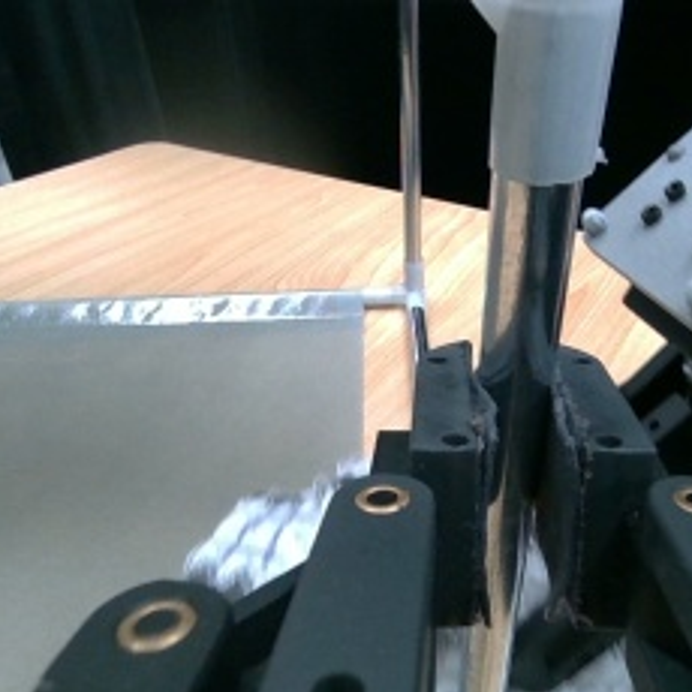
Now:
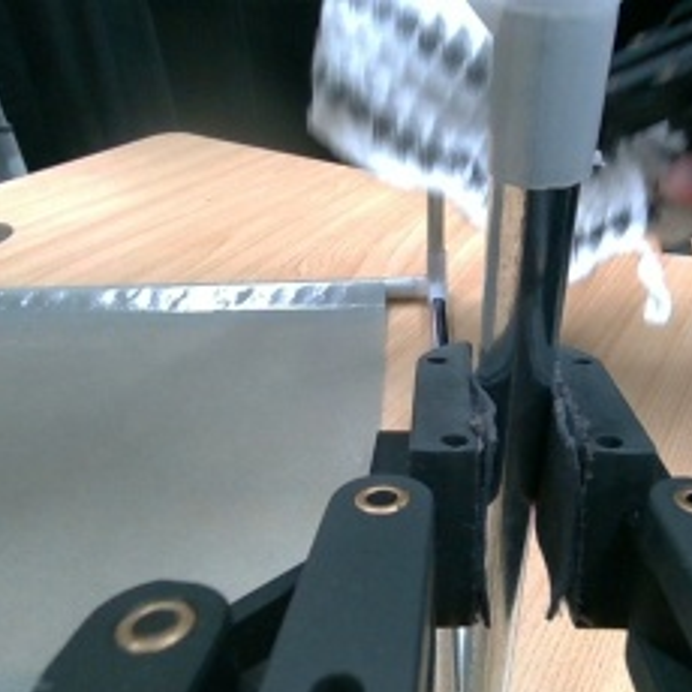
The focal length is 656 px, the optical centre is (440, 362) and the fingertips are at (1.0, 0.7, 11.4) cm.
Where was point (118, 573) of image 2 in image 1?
[97, 592]
